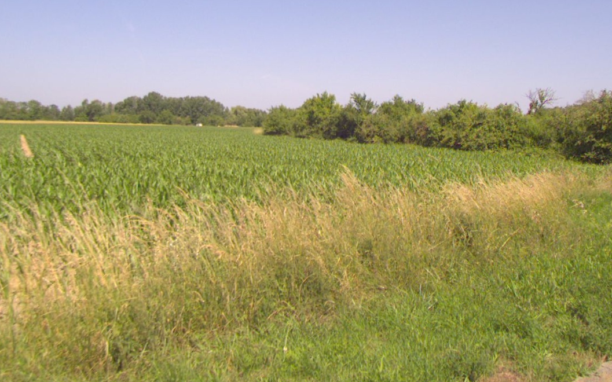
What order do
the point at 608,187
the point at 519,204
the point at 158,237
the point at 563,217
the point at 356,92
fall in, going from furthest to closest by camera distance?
the point at 356,92 → the point at 608,187 → the point at 158,237 → the point at 563,217 → the point at 519,204

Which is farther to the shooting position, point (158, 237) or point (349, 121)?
point (349, 121)

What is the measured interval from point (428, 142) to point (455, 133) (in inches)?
180

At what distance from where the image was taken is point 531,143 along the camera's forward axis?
52.9 m

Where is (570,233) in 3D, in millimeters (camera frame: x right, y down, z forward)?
(3208, 488, 6990)

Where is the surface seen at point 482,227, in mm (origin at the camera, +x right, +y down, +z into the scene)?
(2076, 407, 6777)

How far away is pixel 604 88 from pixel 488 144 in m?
11.8

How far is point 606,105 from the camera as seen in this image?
44.5m

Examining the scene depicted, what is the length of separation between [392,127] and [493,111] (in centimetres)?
1545

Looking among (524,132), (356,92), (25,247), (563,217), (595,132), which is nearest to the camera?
(563,217)

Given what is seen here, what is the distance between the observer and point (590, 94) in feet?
160

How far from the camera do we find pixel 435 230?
24.0 ft

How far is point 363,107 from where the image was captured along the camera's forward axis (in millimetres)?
77035

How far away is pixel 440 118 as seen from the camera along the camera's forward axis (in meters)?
63.9

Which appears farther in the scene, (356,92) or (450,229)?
(356,92)

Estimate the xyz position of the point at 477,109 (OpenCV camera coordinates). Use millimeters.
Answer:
(17414, -7954, 57458)

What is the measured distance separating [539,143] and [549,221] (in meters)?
48.8

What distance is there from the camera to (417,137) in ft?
221

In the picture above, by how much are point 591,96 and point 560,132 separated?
4.39 meters

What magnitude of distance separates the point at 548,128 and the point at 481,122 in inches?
291

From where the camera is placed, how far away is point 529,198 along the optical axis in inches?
307

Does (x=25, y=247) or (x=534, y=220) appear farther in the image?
(x=25, y=247)

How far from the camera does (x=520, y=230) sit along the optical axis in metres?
6.73
